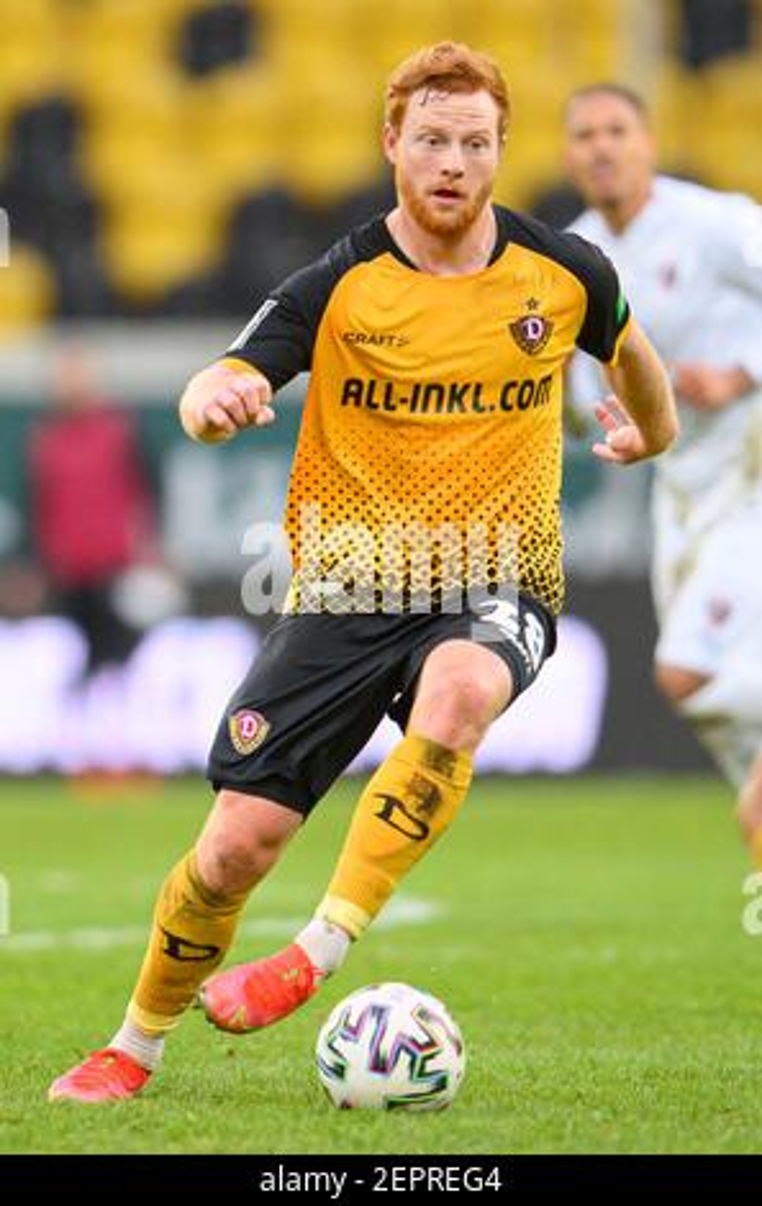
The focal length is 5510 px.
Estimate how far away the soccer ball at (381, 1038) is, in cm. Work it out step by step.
Edges: (314, 1051), (466, 1051)
Actual span ≈ 29.3 cm
Span in the image = 466 − 314 = 152 px
Distance from the camera = focal length × actual span ÷ span in the image = 5510 × 29.3 ÷ 152 = 1062.1 cm
